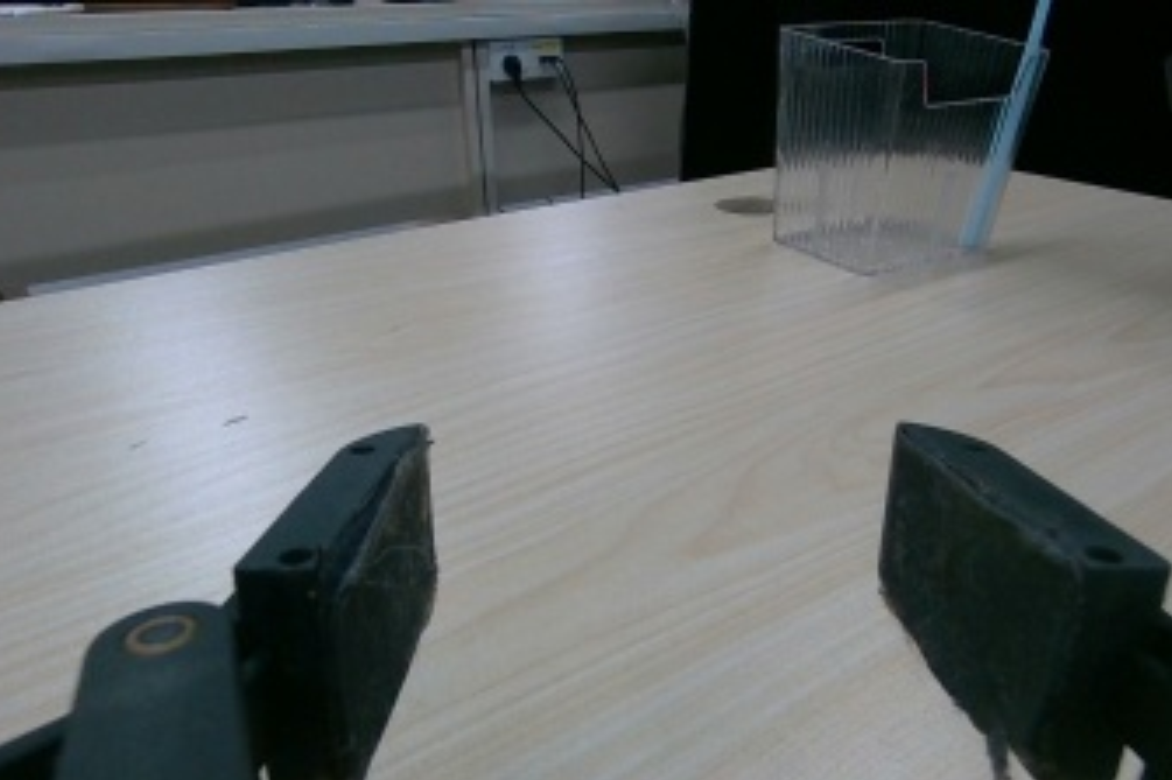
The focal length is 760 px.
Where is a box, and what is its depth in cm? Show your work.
Location: (897, 141)
Opposite edges: (778, 138), (1019, 138)
Span in pixels = 1019 - 778 = 241 px
Physical span ≈ 12.4 cm
Distance from the camera = focal length * physical span / span in pixels = 760 * 12.4 / 241 = 39.1 cm
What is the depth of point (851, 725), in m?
0.162
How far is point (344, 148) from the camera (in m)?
1.464
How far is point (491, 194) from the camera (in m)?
1.675
